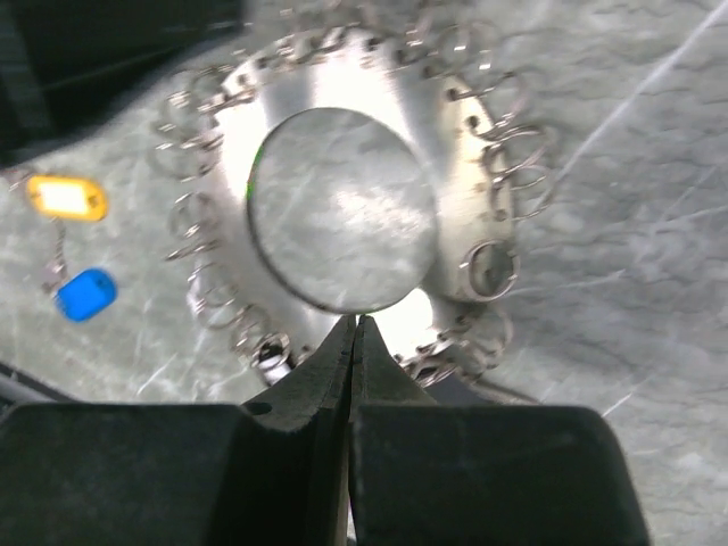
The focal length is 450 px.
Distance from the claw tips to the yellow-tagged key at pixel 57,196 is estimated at 19 cm.
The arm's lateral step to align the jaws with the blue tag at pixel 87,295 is 16 cm to the left.
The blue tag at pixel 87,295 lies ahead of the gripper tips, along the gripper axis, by 7 cm.
